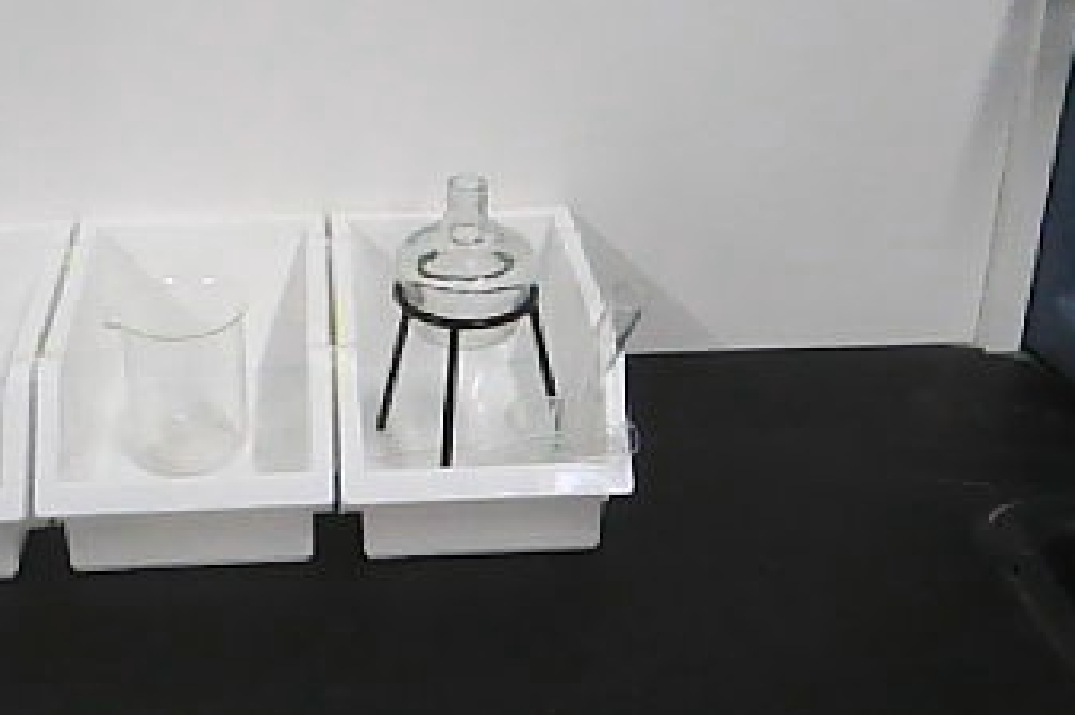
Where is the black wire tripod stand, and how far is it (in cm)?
(454, 327), 87.1 cm
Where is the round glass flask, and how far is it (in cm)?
(467, 285), 87.5 cm
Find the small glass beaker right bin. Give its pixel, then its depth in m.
(591, 403), 0.840 m
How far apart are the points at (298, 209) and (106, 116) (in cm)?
13.3
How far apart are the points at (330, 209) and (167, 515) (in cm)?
25.6
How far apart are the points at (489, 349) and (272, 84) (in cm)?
22.7
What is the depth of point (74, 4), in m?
0.936
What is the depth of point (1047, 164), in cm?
101.3
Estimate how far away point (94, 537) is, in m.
0.833
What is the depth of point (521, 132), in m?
0.996
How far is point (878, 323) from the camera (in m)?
1.067
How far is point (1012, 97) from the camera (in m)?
1.007
